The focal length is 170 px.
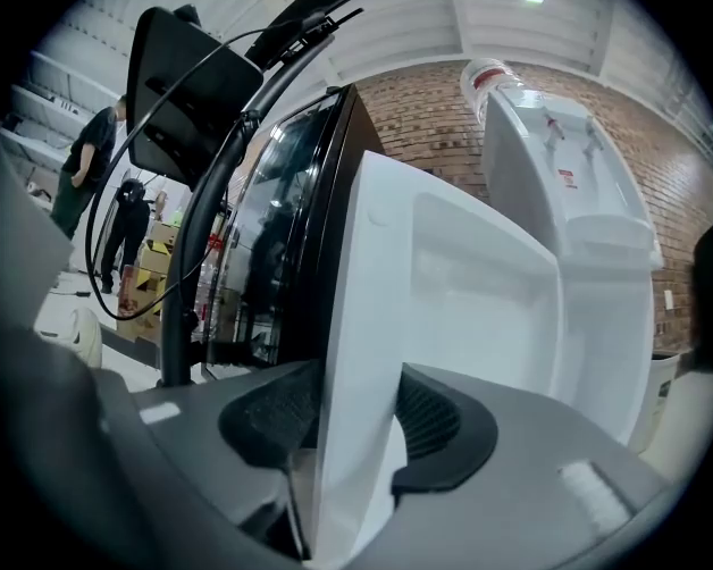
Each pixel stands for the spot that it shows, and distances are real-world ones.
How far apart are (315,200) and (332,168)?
106 millimetres

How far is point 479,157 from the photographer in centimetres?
54.2

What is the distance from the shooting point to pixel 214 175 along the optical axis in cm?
19.9

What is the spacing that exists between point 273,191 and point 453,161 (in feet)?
2.42

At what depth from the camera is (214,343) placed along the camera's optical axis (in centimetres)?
39.0

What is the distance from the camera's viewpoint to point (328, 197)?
1.071 ft

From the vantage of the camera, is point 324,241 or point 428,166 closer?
point 324,241

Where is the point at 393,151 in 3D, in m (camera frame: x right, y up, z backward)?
(0.188, 0.676, -0.726)

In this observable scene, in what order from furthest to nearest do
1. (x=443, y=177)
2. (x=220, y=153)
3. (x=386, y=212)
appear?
(x=443, y=177) → (x=220, y=153) → (x=386, y=212)

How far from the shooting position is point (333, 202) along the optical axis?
13.43 inches

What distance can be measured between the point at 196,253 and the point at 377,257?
261mm

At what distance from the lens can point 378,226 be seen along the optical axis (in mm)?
93

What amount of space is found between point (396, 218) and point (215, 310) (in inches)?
20.91

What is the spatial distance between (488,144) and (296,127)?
1.914 ft

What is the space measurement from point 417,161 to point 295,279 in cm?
78.2

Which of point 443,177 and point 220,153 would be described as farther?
point 443,177

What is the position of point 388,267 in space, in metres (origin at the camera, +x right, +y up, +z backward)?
(0.018, 0.010, -0.095)

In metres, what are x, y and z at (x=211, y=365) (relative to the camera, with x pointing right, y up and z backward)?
(-0.414, -0.233, -0.380)

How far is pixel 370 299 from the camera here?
9.2 centimetres

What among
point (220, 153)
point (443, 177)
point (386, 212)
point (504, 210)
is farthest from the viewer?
point (443, 177)

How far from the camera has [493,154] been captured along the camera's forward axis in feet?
1.02

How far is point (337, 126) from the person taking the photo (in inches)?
12.97
